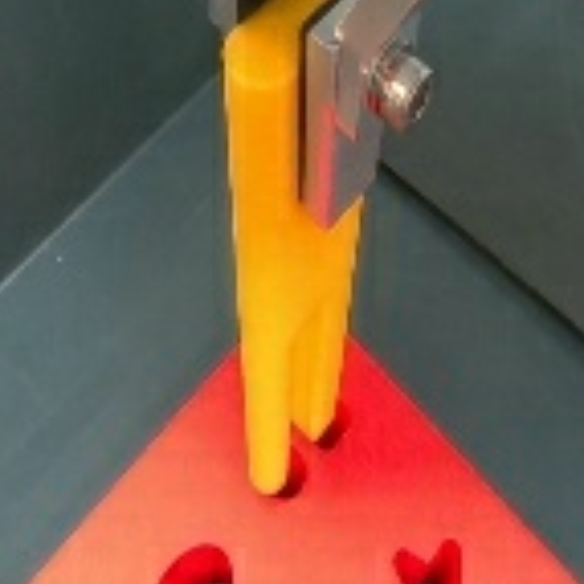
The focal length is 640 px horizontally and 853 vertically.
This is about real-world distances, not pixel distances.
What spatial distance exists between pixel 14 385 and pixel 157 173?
12.8 centimetres

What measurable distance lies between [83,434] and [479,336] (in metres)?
0.21

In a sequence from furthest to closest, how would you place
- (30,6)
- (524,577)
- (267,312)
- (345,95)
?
(30,6) → (524,577) → (267,312) → (345,95)

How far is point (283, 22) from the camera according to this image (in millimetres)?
125

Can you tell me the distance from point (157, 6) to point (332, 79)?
0.965 feet

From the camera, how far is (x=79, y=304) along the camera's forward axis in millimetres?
355

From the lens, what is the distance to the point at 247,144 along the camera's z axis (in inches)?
5.11

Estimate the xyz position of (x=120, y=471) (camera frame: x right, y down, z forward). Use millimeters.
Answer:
(-86, 67, 316)

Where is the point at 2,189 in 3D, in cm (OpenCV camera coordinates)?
(-16.1, -4.2, 34.5)

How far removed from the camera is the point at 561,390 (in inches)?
13.09

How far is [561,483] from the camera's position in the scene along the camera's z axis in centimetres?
31.2

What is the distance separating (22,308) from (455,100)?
259 millimetres

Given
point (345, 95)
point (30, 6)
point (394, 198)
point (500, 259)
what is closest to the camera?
point (345, 95)

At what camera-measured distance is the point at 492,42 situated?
0.34 meters

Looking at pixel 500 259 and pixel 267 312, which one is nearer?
pixel 267 312

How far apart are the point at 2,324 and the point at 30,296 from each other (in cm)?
1.9

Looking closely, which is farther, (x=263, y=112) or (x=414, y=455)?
(x=414, y=455)

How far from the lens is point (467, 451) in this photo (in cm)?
31.9

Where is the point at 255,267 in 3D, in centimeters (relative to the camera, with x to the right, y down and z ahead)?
(-0.9, -0.5, 15.7)

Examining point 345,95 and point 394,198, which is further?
point 394,198

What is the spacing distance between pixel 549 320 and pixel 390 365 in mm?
90

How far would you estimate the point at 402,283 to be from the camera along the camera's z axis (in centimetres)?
36.0

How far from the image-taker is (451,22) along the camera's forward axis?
0.36 meters
